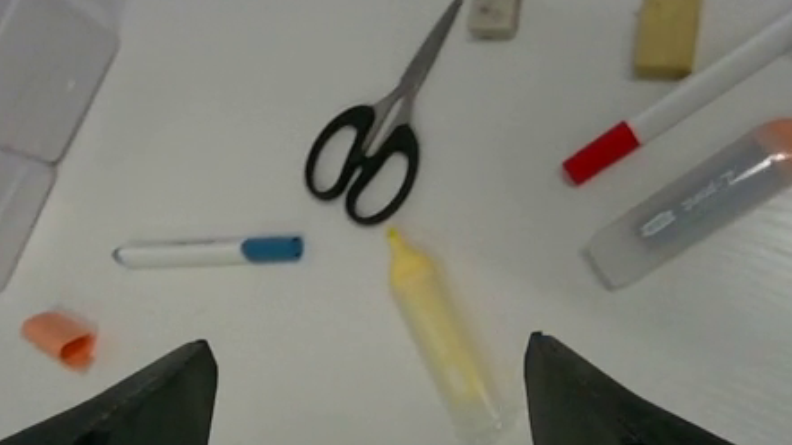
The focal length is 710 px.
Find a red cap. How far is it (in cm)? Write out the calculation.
Position in the image: (602, 153)
Endpoints: (568, 179), (632, 132)
Size in the image = sqrt((632 - 568)^2 + (179 - 132)^2) = 79 px
True size: about 3.0 cm
Distance = focal length * true size / size in the image = 710 * 3.0 / 79 = 27.0 cm
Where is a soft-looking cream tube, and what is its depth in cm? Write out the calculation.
Position in the image: (445, 338)
Endpoints: (389, 228), (492, 440)
Size in the image = sqrt((492 - 389)^2 + (440 - 228)^2) = 236 px
True size: about 10.1 cm
Distance = focal length * true size / size in the image = 710 * 10.1 / 236 = 30.4 cm
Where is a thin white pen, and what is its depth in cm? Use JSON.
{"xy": [208, 252], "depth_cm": 36.4}
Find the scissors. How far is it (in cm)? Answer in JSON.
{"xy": [382, 140], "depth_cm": 33.2}
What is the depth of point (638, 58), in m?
0.28
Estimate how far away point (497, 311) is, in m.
0.30
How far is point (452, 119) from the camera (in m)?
0.32
